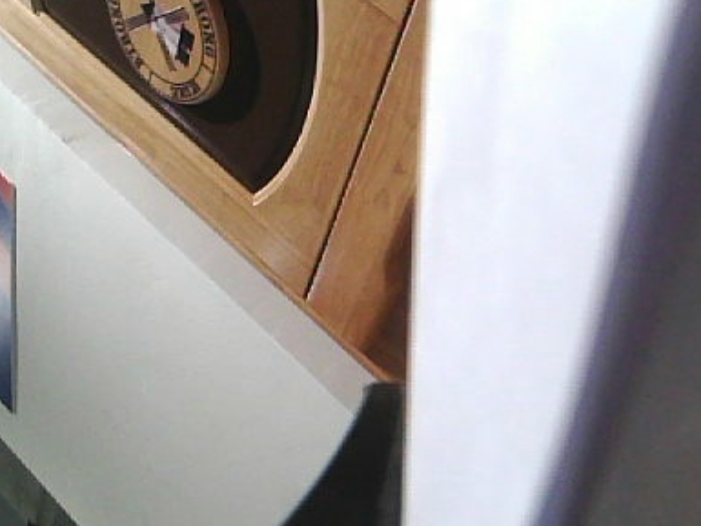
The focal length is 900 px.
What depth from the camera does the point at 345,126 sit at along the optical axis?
0.778 meters

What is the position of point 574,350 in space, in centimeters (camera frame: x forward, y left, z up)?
(6.2, -1.5, -0.6)

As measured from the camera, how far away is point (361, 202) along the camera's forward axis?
0.806m

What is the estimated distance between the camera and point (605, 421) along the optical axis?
0.226 ft

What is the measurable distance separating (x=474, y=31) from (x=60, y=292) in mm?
1302

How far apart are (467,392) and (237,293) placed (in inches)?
36.10

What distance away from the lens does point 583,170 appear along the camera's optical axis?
0.055 m

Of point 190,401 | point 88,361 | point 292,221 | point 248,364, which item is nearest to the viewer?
point 292,221

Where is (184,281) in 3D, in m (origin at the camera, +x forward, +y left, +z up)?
(1.065, 0.192, -0.021)

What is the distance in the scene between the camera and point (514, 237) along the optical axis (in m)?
0.062

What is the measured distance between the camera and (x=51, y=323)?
4.488 ft

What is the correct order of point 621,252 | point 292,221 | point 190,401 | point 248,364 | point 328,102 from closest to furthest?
point 621,252 < point 328,102 < point 292,221 < point 248,364 < point 190,401

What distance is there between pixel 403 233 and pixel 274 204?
0.169 m

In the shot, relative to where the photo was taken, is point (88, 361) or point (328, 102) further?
point (88, 361)

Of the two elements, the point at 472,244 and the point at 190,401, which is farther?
the point at 190,401

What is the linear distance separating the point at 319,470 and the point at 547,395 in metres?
1.016

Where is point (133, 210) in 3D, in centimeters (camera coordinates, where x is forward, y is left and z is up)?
(106.8, 25.1, 6.2)

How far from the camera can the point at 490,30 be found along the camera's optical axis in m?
0.060

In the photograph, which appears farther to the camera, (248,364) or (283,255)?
(248,364)

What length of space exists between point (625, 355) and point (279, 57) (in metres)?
0.751

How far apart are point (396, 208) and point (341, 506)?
2.294ft

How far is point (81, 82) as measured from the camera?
1.025 meters

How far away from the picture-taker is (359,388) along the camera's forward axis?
3.078 feet
